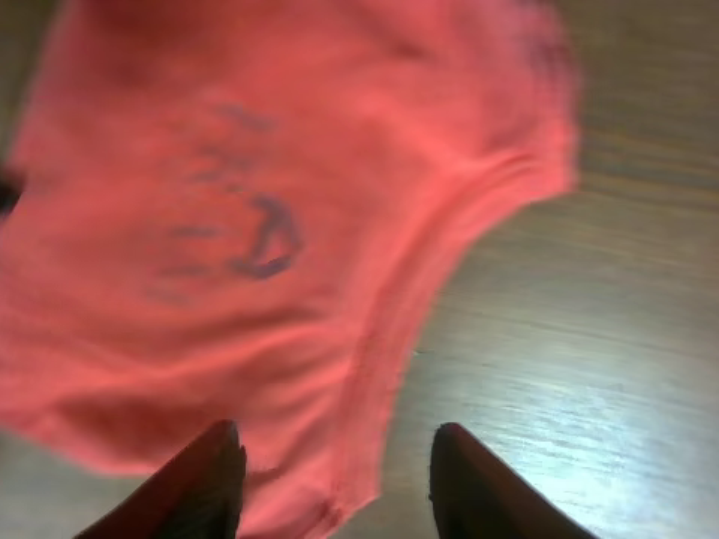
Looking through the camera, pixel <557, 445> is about 27 cm away.
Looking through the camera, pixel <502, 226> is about 25 cm away.
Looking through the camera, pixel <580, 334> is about 26 cm away.
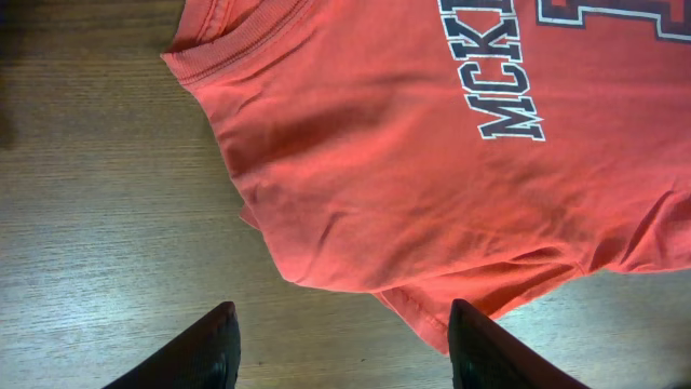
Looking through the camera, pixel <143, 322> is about 24 cm away.
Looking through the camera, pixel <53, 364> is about 24 cm away.
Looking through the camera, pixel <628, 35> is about 21 cm away.
